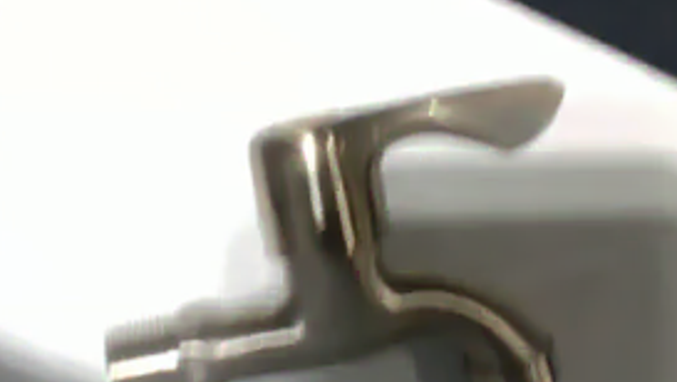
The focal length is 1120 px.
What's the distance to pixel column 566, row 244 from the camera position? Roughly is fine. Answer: 28 centimeters
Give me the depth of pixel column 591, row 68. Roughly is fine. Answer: 27 centimeters
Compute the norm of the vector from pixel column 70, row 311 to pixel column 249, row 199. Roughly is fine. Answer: 5 centimeters
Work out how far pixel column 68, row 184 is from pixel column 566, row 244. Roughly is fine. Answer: 12 centimeters
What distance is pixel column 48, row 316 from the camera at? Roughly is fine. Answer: 27 centimeters
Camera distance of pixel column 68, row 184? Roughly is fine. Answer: 26 centimeters
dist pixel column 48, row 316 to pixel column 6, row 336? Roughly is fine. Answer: 1 centimeter
